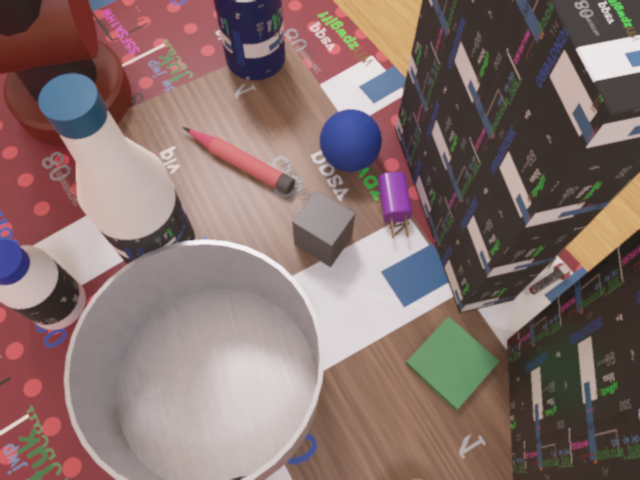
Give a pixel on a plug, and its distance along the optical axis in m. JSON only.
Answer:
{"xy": [394, 199], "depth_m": 0.516}

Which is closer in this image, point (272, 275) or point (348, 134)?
point (272, 275)

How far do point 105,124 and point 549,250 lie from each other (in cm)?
28.9

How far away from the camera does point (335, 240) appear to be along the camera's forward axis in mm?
472

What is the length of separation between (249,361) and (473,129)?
0.251 m

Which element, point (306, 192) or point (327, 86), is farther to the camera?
point (327, 86)

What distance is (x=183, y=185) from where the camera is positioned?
1.795 feet

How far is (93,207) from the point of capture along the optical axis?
37.0cm

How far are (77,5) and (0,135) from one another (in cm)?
17.3

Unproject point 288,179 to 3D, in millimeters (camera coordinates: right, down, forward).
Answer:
(-29, -55, 532)

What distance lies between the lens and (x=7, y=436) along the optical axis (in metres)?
0.458

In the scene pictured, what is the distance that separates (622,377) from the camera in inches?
11.53

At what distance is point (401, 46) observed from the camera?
138.7cm

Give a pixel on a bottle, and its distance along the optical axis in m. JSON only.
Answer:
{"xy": [114, 172], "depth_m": 0.349}

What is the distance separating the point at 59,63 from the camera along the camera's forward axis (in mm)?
496

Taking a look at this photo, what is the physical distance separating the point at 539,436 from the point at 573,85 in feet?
0.809

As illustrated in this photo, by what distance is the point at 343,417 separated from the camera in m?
0.464

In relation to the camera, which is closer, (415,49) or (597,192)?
(597,192)

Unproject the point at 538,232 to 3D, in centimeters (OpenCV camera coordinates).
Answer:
(13.2, -0.5, 35.4)
